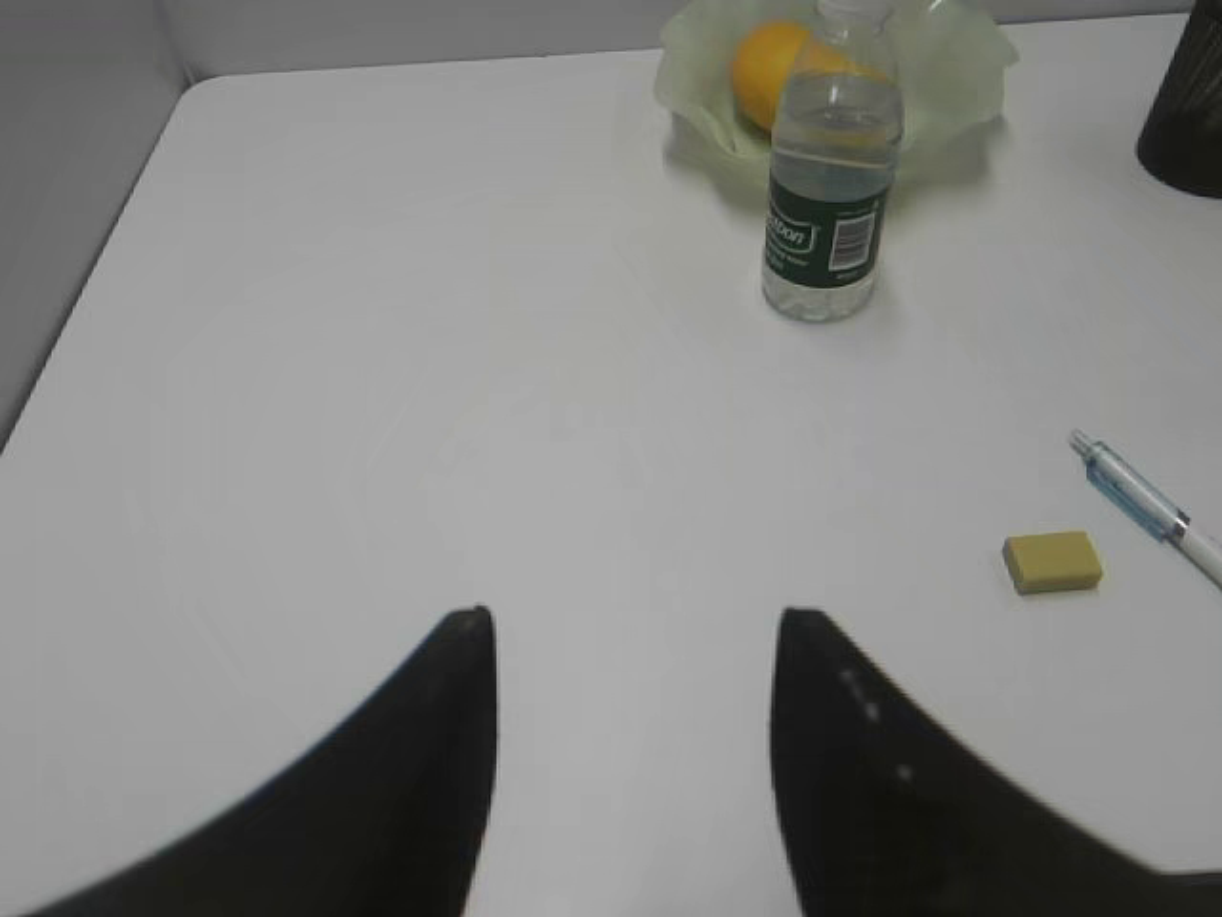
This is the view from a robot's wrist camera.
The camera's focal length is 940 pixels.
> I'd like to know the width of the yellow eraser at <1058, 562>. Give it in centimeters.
2 centimeters or so.
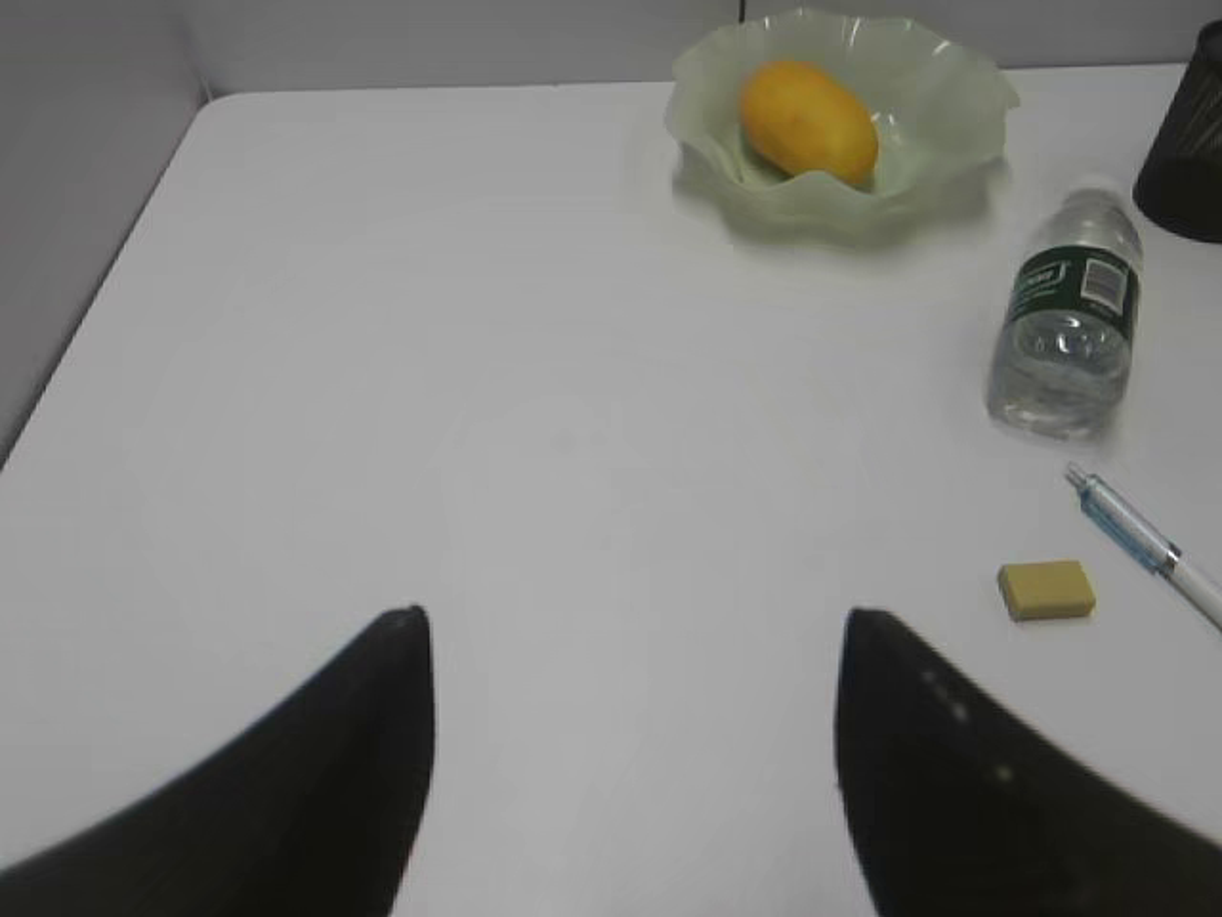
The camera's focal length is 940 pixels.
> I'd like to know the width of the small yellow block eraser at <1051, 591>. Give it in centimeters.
2 centimeters or so.
